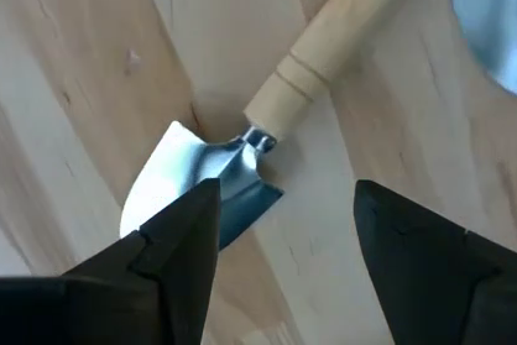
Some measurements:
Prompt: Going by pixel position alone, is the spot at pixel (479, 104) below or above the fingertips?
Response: The spot at pixel (479, 104) appears above the fingertips in the photo.

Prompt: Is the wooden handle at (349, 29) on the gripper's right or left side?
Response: I'm going with right.

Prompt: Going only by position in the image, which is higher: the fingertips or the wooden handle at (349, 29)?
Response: The wooden handle at (349, 29) is higher in the image.

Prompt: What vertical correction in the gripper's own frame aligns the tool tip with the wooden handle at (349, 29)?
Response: It's 4.2 cm up.

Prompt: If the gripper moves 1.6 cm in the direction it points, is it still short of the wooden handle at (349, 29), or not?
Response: yep

